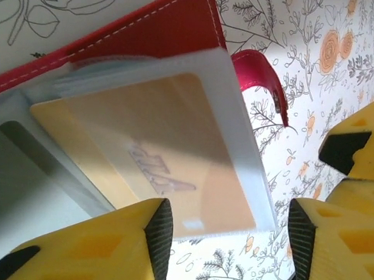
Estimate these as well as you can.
TCP lateral offset to the tan credit card at (154,148) (mm):
left: 25
the tan credit card at (154,148) distance along gripper axis (mm):
14
Camera frame vertical offset sign from the tool axis for the tan credit card at (154,148):
up
